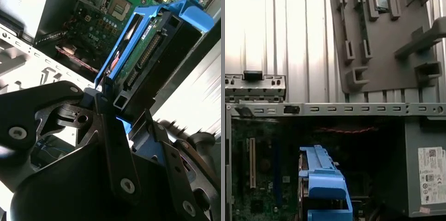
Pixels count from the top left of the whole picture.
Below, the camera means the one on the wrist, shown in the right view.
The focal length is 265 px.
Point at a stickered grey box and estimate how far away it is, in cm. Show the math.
Location: (414, 151)
Endpoints: (431, 131), (434, 215)
Apparent size = √((434 − 431)² + (215 − 131)²) = 84 px
Actual size ≈ 11.6 cm
Distance = focal length × actual size ÷ apparent size = 265 × 11.6 ÷ 84 = 36.6 cm
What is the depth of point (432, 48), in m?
0.544
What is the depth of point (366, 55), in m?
0.496
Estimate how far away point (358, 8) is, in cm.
51.6
